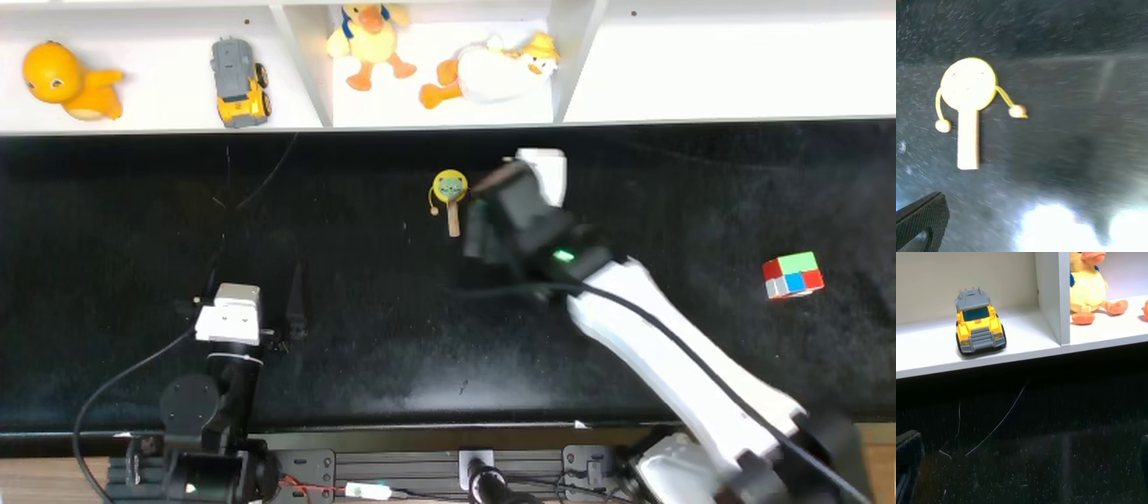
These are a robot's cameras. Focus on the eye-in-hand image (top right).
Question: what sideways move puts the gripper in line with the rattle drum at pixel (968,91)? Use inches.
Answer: 3.1 in left

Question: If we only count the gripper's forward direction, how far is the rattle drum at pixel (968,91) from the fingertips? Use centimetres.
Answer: 11.7 cm

